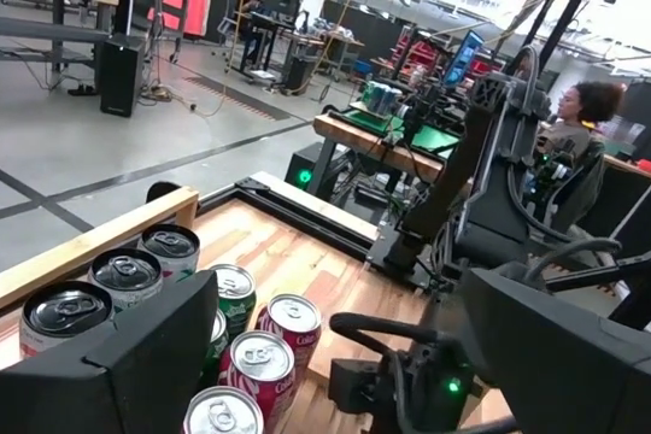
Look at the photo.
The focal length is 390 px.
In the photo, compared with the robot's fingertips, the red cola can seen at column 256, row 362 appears lower.
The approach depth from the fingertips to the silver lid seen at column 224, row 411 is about 11.8 centimetres.
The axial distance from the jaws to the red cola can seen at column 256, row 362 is 16.8 centimetres.
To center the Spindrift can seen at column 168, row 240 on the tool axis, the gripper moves 14.5 centimetres left and 9.0 centimetres down.
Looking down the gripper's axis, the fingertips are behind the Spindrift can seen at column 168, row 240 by 24.6 centimetres.
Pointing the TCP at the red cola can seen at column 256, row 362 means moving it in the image down.
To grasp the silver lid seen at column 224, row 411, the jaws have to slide left.
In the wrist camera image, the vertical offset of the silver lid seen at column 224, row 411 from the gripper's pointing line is 16.8 centimetres down.
